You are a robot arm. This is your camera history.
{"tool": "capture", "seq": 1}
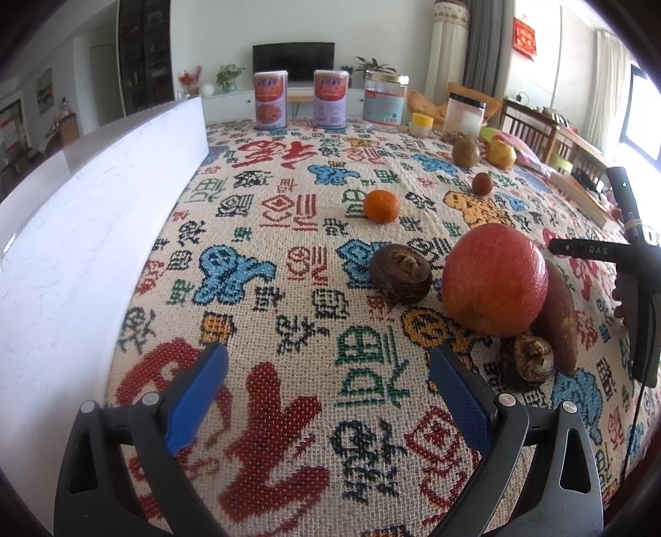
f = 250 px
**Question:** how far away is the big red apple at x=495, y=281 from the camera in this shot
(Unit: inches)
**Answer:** About 4.0 in

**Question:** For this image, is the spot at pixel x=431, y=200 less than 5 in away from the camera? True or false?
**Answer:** False

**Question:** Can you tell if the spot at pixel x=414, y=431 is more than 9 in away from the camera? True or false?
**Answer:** False

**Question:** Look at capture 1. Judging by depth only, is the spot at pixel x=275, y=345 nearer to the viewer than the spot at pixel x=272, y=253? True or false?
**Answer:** True

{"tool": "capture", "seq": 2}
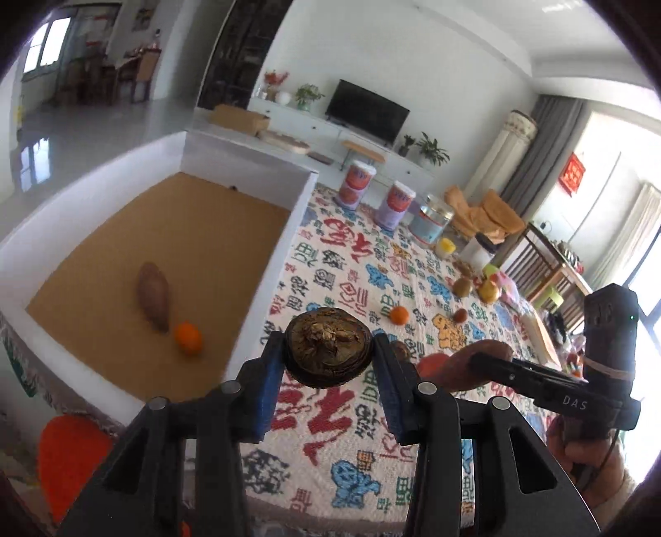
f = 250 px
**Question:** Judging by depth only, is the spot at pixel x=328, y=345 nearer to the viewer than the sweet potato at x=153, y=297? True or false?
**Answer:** True

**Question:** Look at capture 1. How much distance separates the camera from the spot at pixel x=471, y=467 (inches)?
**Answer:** About 3.3 in

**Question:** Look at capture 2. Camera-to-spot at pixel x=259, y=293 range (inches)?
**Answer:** About 8.1 in

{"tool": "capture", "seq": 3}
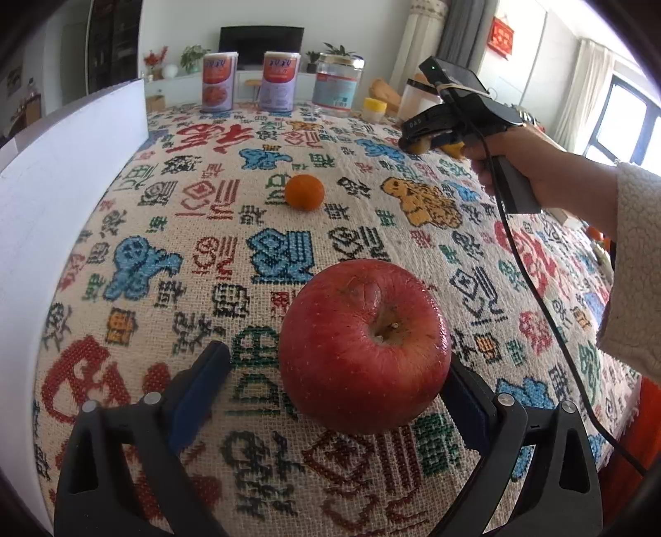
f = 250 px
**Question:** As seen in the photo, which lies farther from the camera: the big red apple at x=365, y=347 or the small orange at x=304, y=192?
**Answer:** The small orange

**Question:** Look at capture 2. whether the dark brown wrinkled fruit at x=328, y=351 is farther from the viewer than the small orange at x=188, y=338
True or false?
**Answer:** False

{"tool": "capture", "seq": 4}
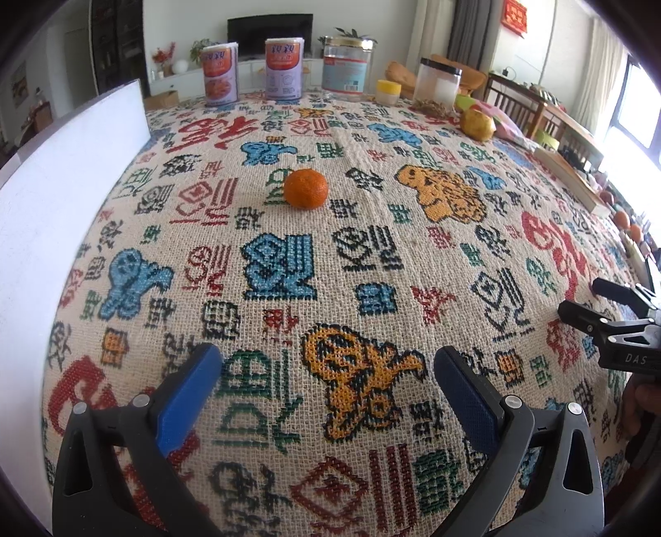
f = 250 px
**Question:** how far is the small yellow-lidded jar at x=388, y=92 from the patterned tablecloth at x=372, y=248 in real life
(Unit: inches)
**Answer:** About 15.2 in

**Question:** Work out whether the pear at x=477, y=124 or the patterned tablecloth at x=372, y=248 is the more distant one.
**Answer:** The pear

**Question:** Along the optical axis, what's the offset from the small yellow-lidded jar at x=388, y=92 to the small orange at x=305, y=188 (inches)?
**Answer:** About -8.1 in

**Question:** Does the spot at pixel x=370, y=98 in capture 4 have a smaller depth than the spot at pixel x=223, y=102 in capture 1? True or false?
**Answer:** True

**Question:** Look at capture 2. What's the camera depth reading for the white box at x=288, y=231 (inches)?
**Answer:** About 11.2 in

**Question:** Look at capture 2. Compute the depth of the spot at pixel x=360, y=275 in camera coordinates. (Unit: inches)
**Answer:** About 17.7 in

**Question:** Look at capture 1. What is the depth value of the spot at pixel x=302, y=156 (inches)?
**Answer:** About 12.5 in

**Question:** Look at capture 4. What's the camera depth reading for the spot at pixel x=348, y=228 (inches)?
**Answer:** About 6.6 in

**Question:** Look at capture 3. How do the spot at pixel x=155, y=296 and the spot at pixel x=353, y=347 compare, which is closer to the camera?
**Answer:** The spot at pixel x=353, y=347

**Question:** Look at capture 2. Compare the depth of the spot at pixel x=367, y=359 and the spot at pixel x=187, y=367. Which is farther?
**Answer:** The spot at pixel x=187, y=367

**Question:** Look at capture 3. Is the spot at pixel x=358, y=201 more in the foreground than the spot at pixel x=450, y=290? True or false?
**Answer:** False

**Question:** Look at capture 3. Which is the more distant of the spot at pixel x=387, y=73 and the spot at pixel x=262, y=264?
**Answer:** The spot at pixel x=387, y=73

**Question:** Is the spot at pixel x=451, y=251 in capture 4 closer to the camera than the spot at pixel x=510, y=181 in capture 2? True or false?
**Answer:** True

